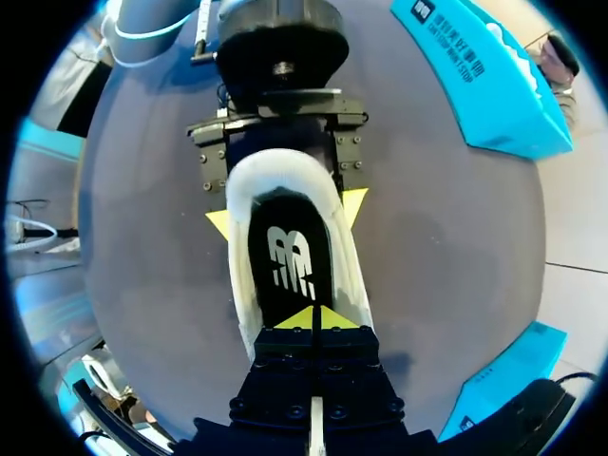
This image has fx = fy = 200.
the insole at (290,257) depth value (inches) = 5
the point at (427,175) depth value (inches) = 8
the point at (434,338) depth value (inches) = 8
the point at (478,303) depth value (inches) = 8
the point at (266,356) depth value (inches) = 3
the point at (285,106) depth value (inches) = 4
